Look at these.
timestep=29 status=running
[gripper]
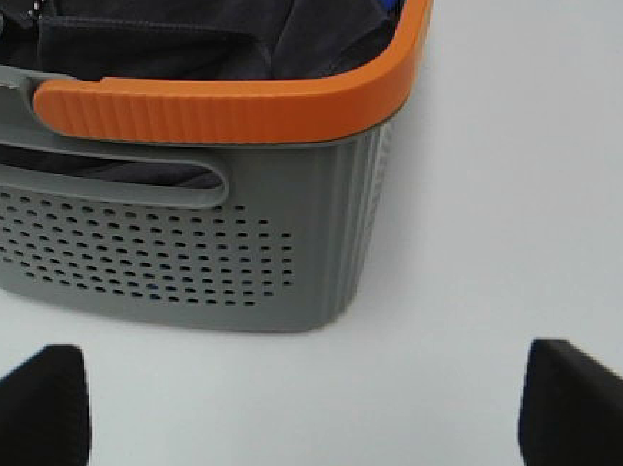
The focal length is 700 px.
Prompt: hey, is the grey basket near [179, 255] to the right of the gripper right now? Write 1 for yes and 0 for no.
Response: 0

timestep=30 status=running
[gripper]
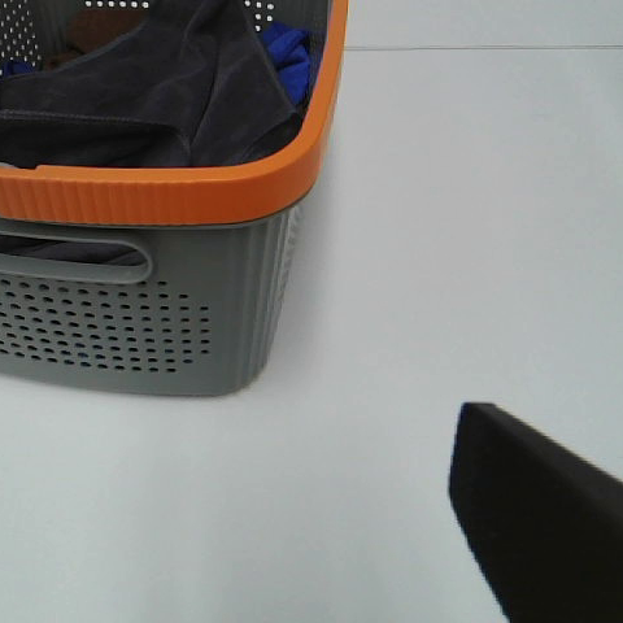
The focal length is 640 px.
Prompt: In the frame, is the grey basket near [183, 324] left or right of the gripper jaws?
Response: Left.

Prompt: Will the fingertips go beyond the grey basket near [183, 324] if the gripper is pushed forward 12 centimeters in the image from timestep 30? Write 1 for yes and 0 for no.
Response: 0

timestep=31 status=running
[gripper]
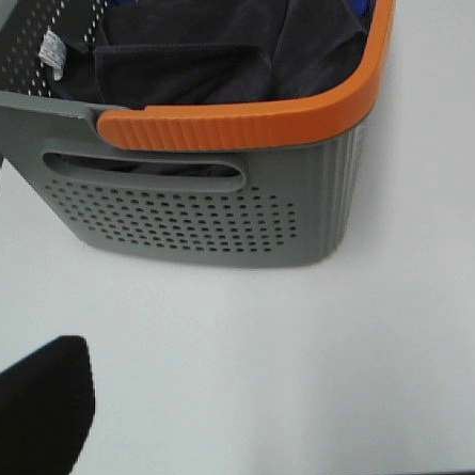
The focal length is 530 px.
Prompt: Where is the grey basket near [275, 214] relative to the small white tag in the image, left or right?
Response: Right.

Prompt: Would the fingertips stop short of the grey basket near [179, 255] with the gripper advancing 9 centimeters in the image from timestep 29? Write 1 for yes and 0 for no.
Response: 1

